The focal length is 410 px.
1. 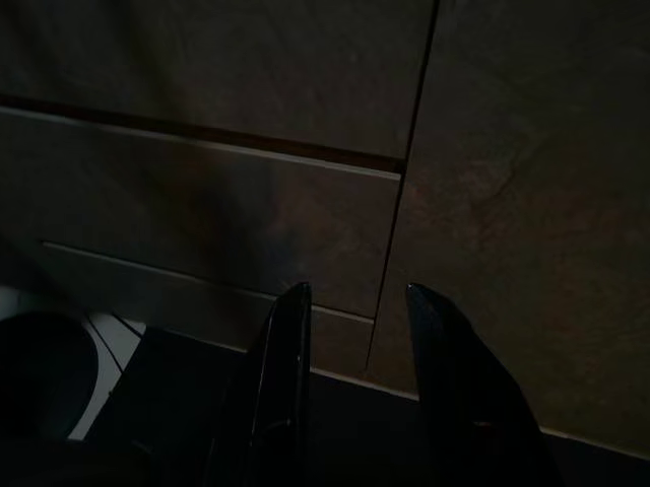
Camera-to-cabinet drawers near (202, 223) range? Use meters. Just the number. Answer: 0.425
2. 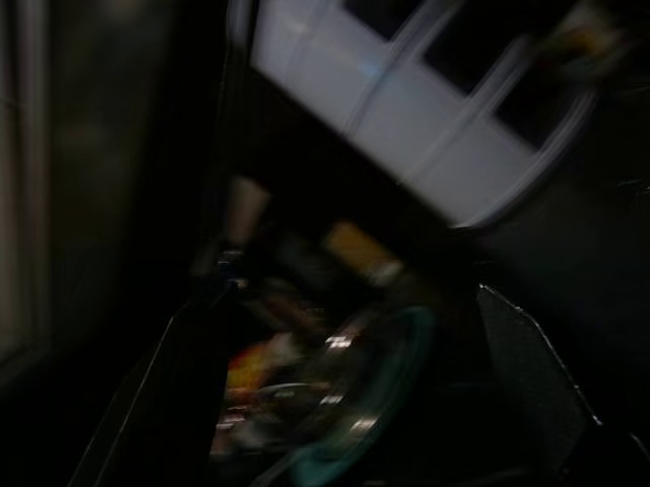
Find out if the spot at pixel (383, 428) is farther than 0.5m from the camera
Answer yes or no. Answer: no
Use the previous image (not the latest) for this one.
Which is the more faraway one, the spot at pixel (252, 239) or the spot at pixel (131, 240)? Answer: spot at pixel (131, 240)
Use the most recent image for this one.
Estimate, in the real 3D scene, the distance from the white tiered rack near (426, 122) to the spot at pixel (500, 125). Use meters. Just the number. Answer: 0.082
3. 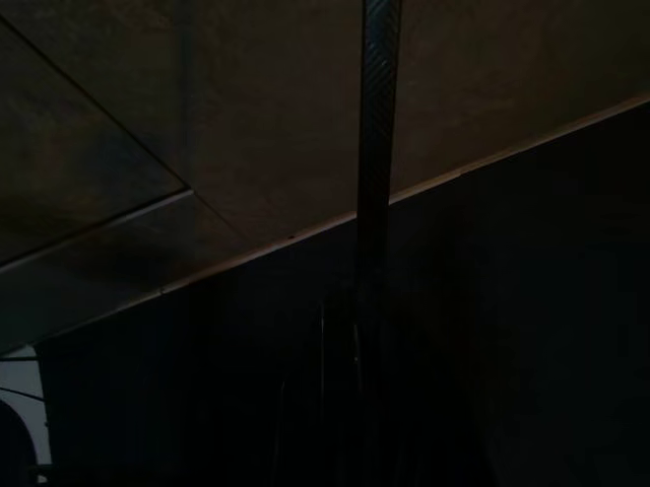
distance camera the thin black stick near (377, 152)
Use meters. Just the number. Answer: 0.075
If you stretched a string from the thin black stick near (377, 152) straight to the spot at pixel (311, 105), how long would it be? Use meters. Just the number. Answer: 0.314
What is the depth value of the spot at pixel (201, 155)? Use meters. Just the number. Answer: 0.380
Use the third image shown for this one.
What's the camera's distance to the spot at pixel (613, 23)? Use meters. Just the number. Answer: 0.429
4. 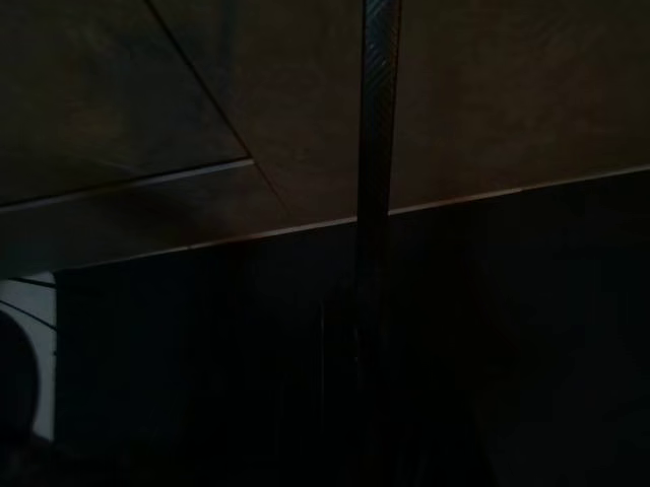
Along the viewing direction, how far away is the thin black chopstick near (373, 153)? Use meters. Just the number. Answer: 0.071
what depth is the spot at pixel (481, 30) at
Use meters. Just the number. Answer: 0.256
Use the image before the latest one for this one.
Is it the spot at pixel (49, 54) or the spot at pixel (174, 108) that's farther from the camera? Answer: spot at pixel (174, 108)
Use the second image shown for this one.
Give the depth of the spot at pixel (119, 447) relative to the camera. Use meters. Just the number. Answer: 0.062
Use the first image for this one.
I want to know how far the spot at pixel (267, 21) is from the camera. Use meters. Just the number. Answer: 0.237
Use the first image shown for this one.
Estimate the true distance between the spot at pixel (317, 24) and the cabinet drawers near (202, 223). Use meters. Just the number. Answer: 0.252
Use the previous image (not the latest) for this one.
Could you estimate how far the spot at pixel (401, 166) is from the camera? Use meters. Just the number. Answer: 0.571
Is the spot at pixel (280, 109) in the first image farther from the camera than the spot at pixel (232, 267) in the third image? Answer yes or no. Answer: no
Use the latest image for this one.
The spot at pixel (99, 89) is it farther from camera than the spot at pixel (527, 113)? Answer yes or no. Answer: no
